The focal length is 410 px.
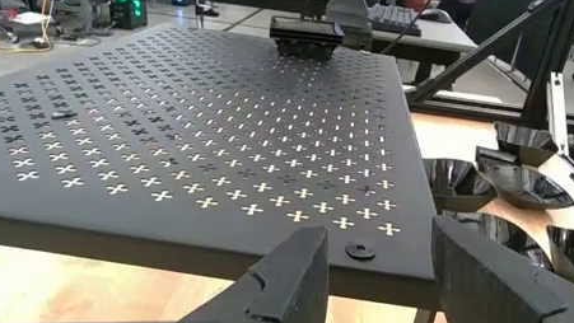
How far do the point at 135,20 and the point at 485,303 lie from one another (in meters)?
5.61

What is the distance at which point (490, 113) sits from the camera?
764 mm

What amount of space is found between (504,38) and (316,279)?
0.78m

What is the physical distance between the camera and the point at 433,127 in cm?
71.4

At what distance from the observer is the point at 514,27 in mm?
691

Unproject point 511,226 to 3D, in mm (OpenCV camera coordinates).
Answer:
(212, 62, 366)

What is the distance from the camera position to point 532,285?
0.205 ft

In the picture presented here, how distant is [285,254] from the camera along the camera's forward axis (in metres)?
0.08

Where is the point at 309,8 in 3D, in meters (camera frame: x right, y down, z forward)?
(0.065, -0.413, 1.106)

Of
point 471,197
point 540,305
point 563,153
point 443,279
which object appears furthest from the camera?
point 563,153

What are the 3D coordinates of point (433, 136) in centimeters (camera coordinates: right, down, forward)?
(24.9, -4.2, 67.4)

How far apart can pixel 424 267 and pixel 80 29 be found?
524.6cm

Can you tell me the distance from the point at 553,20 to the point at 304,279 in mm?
784

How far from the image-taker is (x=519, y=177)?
19.12 inches

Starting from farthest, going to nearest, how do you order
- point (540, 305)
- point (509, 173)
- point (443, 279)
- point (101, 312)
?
point (509, 173)
point (101, 312)
point (443, 279)
point (540, 305)

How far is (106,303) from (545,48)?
0.74 meters

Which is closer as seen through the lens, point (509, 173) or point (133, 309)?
point (133, 309)

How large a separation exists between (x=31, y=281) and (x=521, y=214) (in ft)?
1.60

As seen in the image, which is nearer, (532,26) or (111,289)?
(111,289)

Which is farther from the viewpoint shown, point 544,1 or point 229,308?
point 544,1

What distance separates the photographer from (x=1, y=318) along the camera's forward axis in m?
0.31

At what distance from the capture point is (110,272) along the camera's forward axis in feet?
1.17

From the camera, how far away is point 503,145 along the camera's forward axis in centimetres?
62.9
